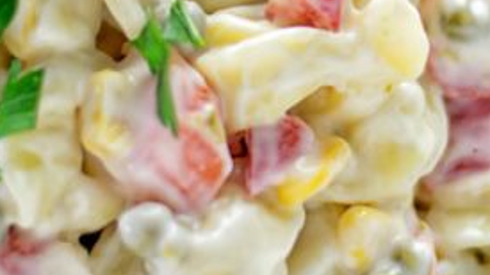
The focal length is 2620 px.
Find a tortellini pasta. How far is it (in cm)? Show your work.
Position in the image: (314, 59)
Opposite edges: (212, 86), (423, 33)
Apparent span = √((423 − 212)² + (86 − 33)²) = 218 px
Physical span ≈ 2.9 cm
Distance = focal length × physical span ÷ apparent span = 2620 × 2.9 ÷ 218 = 34.9 cm
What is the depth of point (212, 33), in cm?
36.1
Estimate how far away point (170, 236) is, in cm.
35.0
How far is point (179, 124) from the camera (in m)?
0.349
